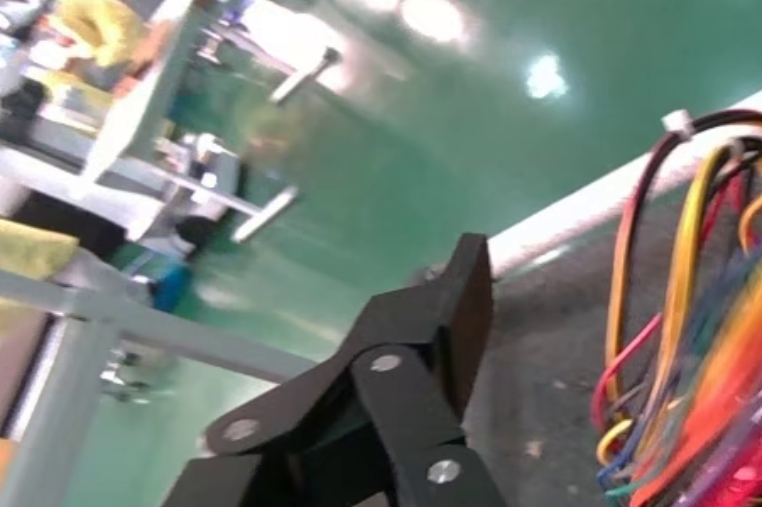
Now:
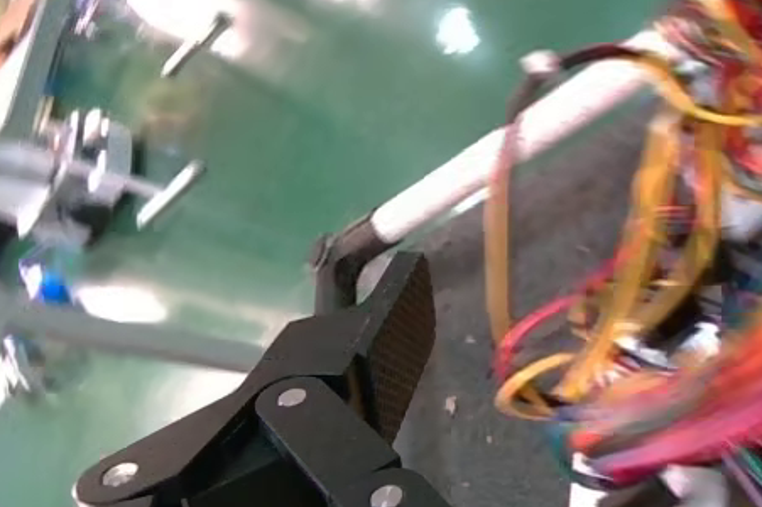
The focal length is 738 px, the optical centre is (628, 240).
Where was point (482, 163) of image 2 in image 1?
[585, 211]
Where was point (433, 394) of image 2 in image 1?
[516, 437]
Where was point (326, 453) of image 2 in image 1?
on the gripper
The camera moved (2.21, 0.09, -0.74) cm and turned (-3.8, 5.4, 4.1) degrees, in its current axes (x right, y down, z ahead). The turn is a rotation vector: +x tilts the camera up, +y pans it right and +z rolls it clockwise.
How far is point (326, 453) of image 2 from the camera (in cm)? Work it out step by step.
In image 1: it moves with the camera, so can't triangulate
Depth ~ 9.4 cm
